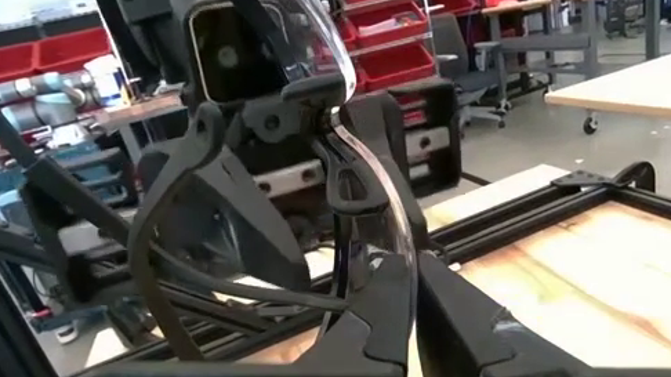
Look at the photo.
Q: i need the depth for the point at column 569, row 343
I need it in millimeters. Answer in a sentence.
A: From the lens, the point at column 569, row 343 is about 388 mm away.
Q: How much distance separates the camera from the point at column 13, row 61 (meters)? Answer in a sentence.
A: Relative to the camera, the point at column 13, row 61 sits at a depth of 3.366 m.
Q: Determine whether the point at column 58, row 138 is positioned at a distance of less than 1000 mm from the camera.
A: no
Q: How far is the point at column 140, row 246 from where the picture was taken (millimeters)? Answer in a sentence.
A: The z-distance from the camera to the point at column 140, row 246 is 164 mm.
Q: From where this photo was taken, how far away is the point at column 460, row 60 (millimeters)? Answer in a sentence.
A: The range from the camera to the point at column 460, row 60 is 3787 mm.
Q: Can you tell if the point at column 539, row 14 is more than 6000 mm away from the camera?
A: no
